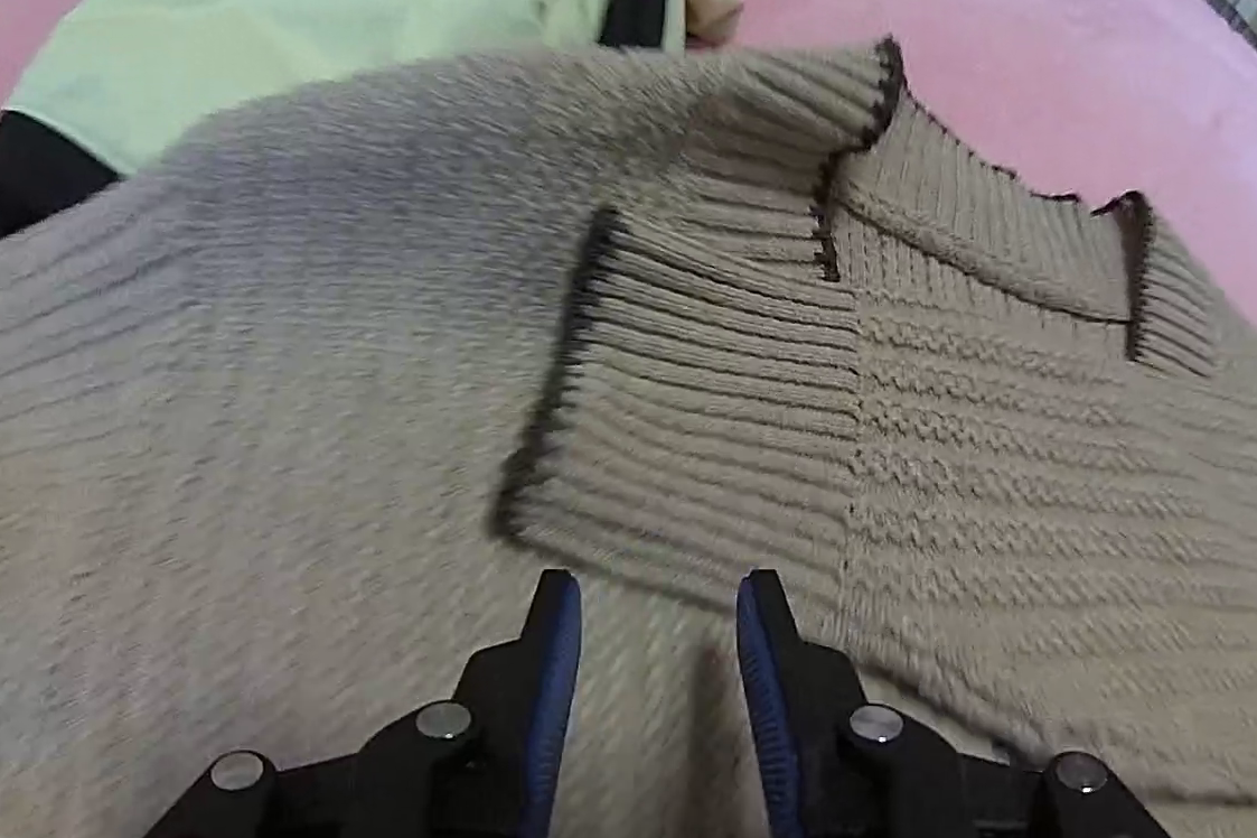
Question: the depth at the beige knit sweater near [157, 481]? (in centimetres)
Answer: Around 13.3 cm

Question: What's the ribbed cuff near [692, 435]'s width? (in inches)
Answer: Around 2.9 in

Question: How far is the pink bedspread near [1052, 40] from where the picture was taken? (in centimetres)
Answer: Around 35.1 cm

